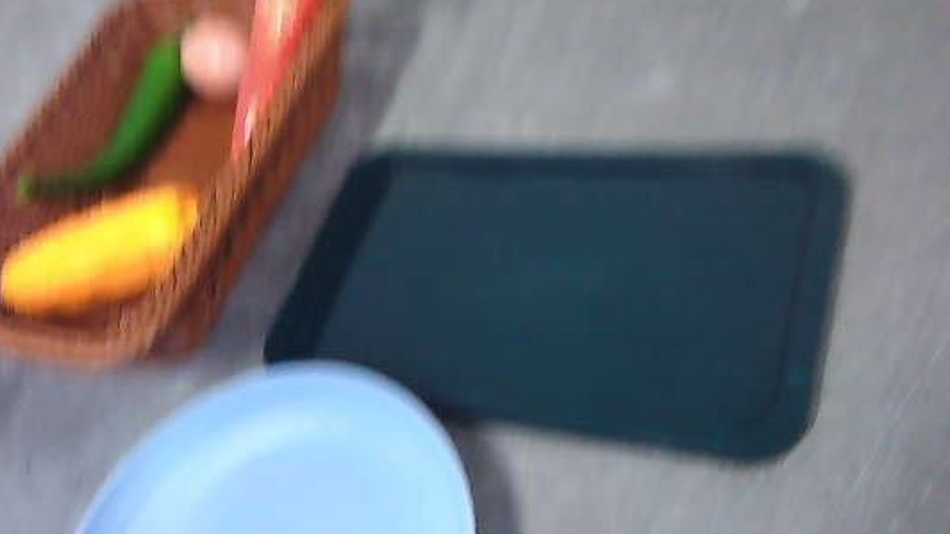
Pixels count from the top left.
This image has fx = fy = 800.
Could you tell me how long the flat black tray @ (574,297) is in the real world? A rough figure will do.

Approximately 10 inches.

depth of the flat black tray @ (574,297)
A rough figure will do.

Approximately 15 inches.

Depth to the brown wicker basket @ (13,331), please. A rough figure will do.

Approximately 16 inches.

